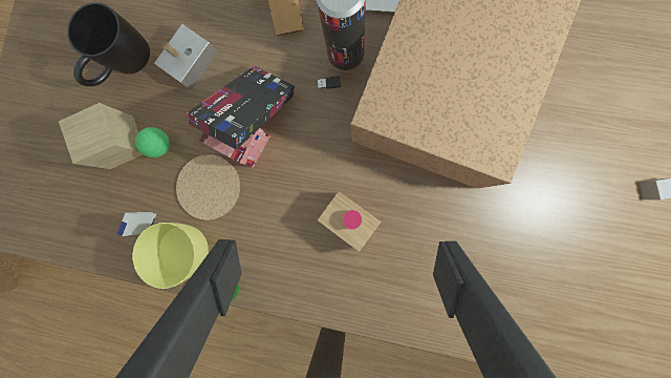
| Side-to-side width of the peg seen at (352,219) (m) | 0.023 |
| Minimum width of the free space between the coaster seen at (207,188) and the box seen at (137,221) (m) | 0.041 |
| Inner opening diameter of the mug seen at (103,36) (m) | 0.069 |
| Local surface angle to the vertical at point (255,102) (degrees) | 51 |
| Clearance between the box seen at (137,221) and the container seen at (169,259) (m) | 0.017 |
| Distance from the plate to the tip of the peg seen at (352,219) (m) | 0.014 |
